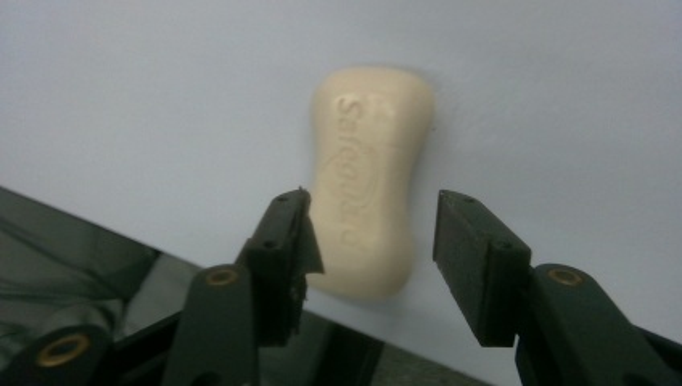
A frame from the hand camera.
> Tell me the distance from the camera to the soap @ x=370, y=185. Measure in meters. Tell me briefly.
Roughly 0.146 m.
> Tell me the distance from the camera to the spot at pixel x=345, y=114. Measure in meters. Tell me briefly.
Roughly 0.148 m.
> Tell me the distance from the camera to the spot at pixel x=328, y=234. Measure in meters. Tell me briefly.
Roughly 0.148 m.
> Tell me the distance from the camera to the spot at pixel x=608, y=21. Measure in meters. Tell me briefly.
Roughly 0.144 m.
> Tell me the distance from the camera to the spot at pixel x=599, y=151. Measure in meters. Tell me briefly.
Roughly 0.147 m.
> Tell me the distance from the camera to the spot at pixel x=422, y=235. Measure in meters. Tell me briefly.
Roughly 0.167 m.
